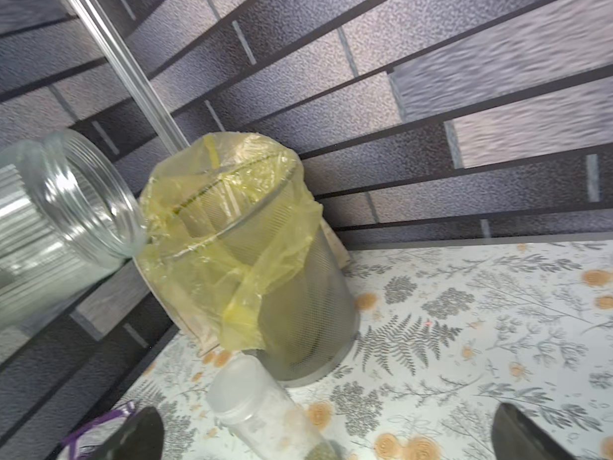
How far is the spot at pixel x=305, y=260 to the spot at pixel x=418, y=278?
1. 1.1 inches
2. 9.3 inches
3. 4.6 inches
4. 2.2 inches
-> 2
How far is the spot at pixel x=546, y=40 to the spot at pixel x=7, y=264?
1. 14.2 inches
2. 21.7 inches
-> 2
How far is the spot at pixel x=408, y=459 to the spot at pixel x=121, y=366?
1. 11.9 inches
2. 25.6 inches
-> 2
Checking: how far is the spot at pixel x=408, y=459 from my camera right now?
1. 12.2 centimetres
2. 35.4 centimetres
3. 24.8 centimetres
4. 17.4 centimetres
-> 2
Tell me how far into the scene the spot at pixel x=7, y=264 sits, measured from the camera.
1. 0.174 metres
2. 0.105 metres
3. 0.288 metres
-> 1
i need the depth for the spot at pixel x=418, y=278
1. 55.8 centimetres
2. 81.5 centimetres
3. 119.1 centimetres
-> 1
